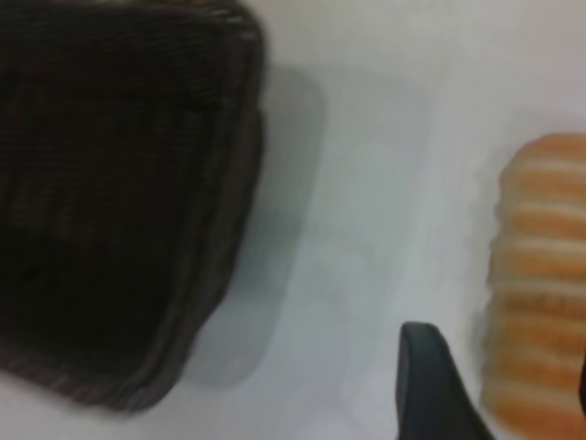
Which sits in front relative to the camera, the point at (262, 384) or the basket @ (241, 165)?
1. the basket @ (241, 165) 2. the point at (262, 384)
1

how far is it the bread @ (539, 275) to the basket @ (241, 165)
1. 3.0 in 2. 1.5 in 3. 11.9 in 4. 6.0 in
4

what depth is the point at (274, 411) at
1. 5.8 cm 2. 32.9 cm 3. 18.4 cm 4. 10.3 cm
2

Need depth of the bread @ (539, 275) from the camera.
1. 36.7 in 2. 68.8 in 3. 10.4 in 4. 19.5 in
3

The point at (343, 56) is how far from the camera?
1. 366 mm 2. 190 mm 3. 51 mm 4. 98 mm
1

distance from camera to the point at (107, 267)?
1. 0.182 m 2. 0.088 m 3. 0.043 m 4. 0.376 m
4

